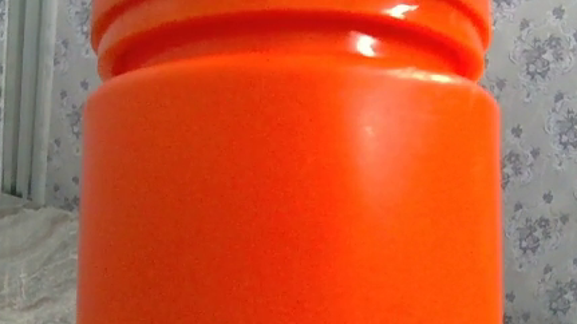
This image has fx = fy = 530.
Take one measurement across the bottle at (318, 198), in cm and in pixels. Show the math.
Actual size ~ 4.6 cm
Opposite edges: (82, 198), (500, 198)
Apparent size = 500 - 82 = 418 px
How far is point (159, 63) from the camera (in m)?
0.054
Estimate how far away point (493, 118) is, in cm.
5.8
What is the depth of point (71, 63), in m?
0.662
